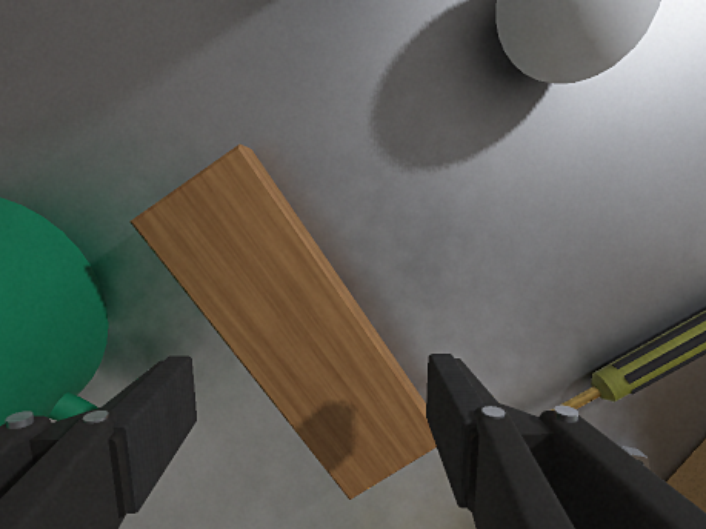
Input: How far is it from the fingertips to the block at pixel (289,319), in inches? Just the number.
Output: 1.1
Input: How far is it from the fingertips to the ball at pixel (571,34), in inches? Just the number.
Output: 4.8
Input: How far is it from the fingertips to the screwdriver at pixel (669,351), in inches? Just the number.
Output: 5.6
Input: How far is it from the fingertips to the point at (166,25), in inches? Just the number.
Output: 5.0
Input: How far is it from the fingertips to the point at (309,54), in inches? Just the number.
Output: 4.4
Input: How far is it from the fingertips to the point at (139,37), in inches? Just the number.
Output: 5.1
